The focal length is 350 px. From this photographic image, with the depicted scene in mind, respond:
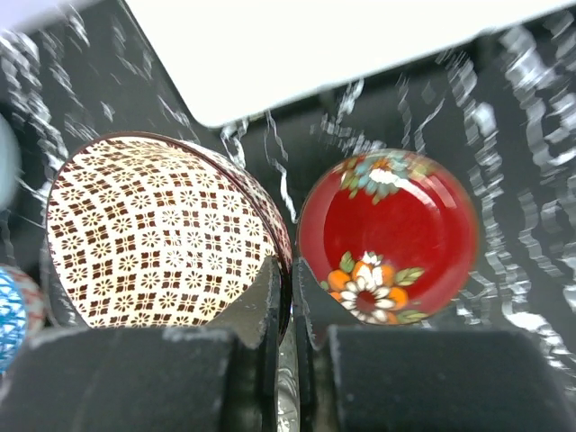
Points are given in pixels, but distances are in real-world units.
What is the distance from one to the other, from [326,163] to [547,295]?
0.772 ft

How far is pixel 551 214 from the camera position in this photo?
1.038 ft

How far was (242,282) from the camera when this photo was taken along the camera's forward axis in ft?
0.60

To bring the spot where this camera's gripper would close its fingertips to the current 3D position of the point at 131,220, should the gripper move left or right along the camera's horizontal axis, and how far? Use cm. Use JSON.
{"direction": "left", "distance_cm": 7.7}

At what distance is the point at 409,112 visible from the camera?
1.107 ft

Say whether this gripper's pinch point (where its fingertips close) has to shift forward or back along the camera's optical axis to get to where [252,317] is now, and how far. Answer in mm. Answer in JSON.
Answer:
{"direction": "back", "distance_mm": 63}

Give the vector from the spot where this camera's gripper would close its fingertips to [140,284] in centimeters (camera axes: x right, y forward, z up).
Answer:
(-7.3, 2.6, -1.3)

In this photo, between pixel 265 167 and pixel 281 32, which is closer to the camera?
pixel 281 32

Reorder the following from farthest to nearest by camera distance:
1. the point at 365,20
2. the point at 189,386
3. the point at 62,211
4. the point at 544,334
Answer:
1. the point at 544,334
2. the point at 365,20
3. the point at 62,211
4. the point at 189,386

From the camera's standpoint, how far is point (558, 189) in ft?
1.04

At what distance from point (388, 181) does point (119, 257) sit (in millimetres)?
242

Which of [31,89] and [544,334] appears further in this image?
[31,89]

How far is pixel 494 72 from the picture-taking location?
32.7cm

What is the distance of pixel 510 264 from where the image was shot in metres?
0.32

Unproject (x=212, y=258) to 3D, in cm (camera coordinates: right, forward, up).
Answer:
(-4.1, 18.5, -2.0)

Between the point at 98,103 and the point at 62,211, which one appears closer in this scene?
the point at 62,211

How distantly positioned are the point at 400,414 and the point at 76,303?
16.6cm

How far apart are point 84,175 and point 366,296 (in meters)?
0.26

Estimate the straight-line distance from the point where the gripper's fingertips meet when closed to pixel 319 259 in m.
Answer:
0.19

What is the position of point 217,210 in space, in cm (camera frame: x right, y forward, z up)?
(-3.7, 17.7, 0.5)

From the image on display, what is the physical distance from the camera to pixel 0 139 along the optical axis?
0.37 m

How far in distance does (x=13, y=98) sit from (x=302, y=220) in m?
0.37

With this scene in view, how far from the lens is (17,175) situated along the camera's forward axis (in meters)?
0.39

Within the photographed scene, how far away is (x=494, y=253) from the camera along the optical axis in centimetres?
32.2

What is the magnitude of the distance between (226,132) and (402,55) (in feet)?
0.60

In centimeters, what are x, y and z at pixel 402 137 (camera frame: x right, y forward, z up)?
(10.7, 33.8, 7.9)

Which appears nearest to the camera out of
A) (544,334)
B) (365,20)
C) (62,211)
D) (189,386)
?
(189,386)
